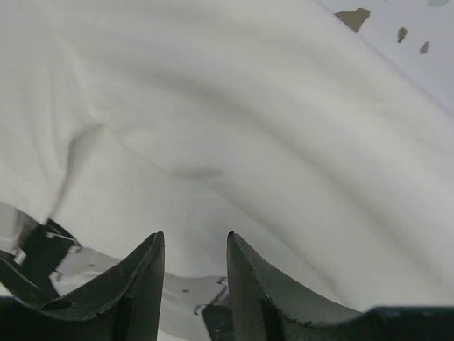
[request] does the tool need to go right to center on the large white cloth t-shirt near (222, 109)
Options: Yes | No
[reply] Yes
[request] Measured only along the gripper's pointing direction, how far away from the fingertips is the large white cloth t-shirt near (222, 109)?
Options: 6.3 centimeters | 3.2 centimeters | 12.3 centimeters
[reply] 6.3 centimeters
